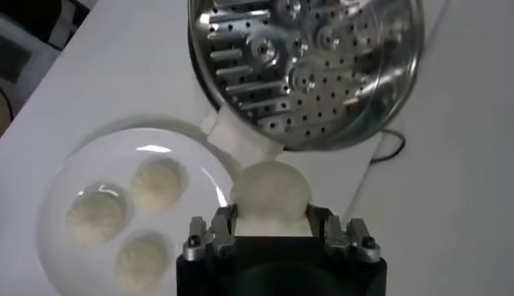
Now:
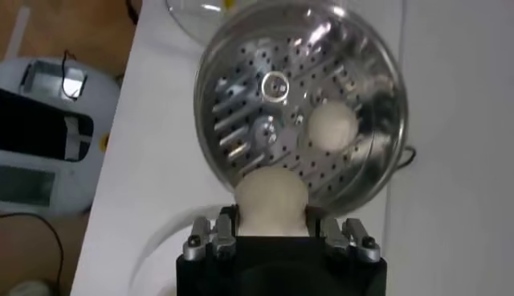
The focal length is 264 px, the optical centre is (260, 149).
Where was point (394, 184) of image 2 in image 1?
[370, 174]
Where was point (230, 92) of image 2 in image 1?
out of view
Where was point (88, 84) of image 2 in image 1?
out of view
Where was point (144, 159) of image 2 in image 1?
[126, 45]
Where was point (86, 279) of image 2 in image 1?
[15, 142]
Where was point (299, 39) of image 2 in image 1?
out of view
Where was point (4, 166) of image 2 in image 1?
out of view
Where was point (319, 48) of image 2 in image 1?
out of view
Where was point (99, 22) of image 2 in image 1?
out of view
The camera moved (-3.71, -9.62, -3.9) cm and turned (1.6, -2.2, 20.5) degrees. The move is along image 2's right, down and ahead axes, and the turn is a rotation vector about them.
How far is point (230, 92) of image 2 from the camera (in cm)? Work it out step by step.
Same point in image 1: out of view, so can't triangulate
Estimated depth ~ 39.2 cm
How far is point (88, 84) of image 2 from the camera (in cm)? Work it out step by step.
Same point in image 1: out of view, so can't triangulate
Estimated depth ~ 96.1 cm
